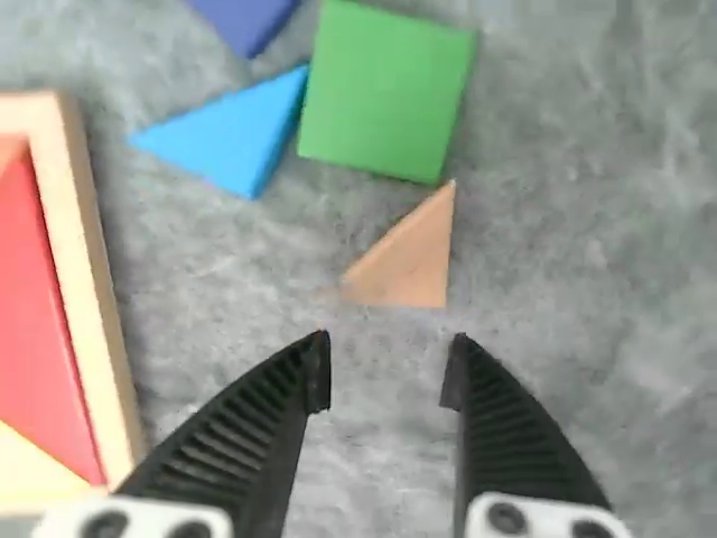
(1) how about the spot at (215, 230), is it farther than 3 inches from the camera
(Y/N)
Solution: Y
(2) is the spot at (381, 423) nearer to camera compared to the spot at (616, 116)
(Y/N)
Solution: N
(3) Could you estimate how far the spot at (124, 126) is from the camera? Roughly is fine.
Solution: roughly 5 inches
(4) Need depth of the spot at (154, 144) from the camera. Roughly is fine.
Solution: roughly 5 inches
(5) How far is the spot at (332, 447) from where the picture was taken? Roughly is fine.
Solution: roughly 6 inches
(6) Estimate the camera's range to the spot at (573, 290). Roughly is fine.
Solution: roughly 5 inches
